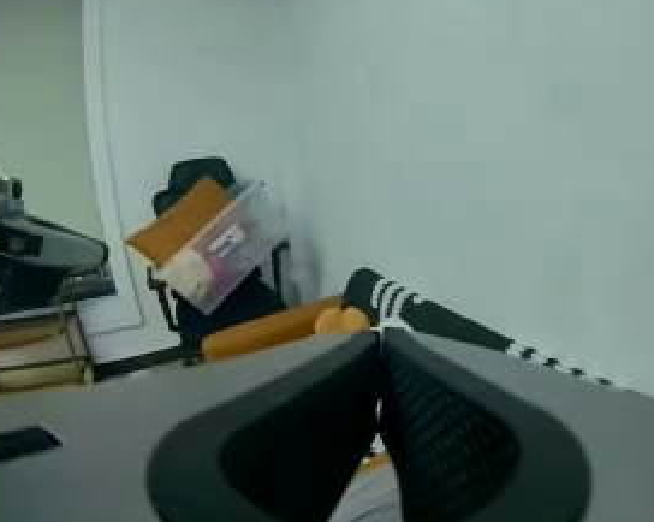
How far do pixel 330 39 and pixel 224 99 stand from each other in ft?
3.03

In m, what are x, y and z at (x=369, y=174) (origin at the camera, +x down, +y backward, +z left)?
(-0.328, -1.354, -0.158)

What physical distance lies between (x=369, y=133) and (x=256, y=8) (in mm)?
1429

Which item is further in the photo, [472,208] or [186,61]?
[186,61]

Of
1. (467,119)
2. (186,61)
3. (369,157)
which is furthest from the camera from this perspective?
(186,61)

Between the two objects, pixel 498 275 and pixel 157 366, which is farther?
pixel 157 366

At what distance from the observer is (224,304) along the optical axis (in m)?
1.92

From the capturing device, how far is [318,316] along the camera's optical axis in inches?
61.44

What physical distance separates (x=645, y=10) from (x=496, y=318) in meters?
0.82

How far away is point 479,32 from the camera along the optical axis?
0.70 metres

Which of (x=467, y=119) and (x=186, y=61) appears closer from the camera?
(x=467, y=119)

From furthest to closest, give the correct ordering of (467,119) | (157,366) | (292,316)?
(157,366)
(292,316)
(467,119)

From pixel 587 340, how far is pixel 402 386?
823mm

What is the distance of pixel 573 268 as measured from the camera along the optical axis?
0.68 meters

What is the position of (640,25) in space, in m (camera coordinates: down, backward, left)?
(-0.368, -0.377, -0.530)

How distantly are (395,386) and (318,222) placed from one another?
6.102ft

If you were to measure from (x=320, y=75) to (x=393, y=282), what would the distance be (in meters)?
0.99

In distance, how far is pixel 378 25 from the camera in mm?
1045

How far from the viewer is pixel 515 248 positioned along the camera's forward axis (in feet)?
2.69

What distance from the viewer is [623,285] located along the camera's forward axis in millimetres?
584

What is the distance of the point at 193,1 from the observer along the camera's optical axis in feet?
5.88

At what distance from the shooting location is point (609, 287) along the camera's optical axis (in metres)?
0.62

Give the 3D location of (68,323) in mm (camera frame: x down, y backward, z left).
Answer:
(430, -1998, 1496)
